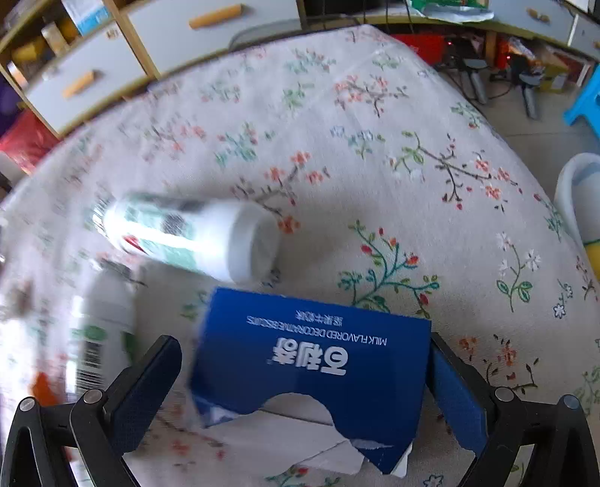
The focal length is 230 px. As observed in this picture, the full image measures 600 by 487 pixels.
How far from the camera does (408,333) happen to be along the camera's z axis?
0.272 ft

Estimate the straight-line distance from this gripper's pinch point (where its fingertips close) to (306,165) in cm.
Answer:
8.8

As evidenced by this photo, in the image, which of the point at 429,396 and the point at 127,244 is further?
the point at 127,244

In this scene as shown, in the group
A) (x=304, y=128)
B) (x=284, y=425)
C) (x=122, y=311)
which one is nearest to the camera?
(x=284, y=425)

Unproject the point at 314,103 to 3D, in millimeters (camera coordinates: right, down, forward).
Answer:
(11, -111, 170)

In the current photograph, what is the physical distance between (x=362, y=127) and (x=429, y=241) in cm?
8.8

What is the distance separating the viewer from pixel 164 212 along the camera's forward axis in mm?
106

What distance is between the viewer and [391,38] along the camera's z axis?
21.8 centimetres

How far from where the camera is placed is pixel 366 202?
128mm

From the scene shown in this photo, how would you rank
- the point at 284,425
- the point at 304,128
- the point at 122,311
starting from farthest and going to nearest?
the point at 304,128 → the point at 122,311 → the point at 284,425

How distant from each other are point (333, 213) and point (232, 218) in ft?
0.181

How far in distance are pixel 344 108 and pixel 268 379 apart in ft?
0.570

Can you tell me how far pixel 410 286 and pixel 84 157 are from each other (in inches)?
13.19

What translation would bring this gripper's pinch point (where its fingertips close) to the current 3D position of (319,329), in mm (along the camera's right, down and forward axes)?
(5, -12, -48)

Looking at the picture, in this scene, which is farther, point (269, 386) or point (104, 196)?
point (104, 196)

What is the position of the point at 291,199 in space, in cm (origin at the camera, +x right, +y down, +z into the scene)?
(-0.4, -2.8, 13.5)

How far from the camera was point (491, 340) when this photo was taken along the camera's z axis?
0.089 meters

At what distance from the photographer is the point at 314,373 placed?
0.079m

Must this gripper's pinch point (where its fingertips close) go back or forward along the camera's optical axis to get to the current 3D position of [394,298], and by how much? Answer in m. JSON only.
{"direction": "back", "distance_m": 0.023}

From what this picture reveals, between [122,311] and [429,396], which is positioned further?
[122,311]

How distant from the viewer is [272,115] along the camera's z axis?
6.74 inches

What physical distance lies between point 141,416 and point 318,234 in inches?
4.28

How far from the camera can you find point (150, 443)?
0.296 feet

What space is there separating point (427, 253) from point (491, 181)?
72 millimetres

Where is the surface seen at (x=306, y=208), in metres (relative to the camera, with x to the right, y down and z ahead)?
(0.004, -0.023, 0.132)

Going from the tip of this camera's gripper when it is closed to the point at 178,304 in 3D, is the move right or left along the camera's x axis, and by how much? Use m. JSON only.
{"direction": "left", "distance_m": 0.063}

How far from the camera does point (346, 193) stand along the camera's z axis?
132mm
